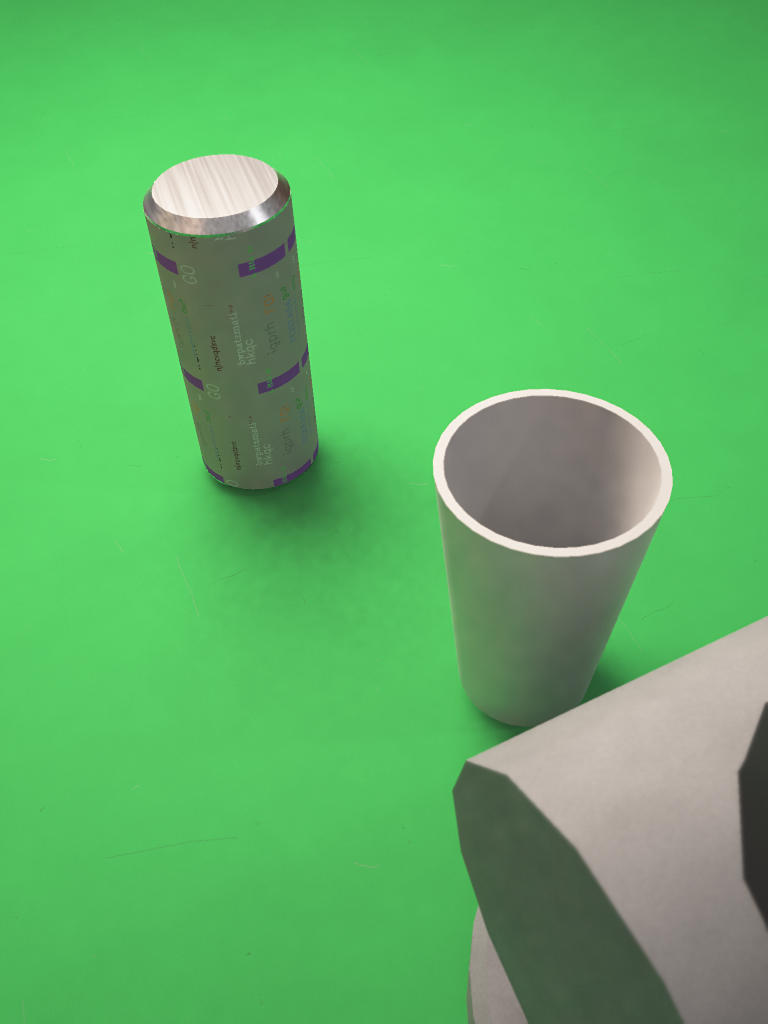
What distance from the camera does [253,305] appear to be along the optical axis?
35.1 cm

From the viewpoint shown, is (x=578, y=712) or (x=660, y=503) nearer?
(x=578, y=712)

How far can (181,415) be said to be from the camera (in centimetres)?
46.0

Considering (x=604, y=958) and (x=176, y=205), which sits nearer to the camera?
(x=604, y=958)

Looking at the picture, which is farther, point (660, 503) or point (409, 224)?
point (409, 224)

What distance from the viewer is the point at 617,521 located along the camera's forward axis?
1.020 ft

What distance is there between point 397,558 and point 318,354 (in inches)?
5.60

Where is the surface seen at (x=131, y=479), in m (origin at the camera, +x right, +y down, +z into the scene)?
(-0.114, -0.015, 0.432)

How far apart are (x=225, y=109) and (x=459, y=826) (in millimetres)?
598

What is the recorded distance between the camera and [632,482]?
0.297m

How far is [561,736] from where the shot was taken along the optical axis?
7.42 inches

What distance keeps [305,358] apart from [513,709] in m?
0.163

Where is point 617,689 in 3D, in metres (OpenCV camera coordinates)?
(0.051, 0.039, 0.208)

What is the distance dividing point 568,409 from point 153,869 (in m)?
0.199

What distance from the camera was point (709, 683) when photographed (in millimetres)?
188

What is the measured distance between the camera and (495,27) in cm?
76.7

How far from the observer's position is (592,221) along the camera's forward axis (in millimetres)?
567
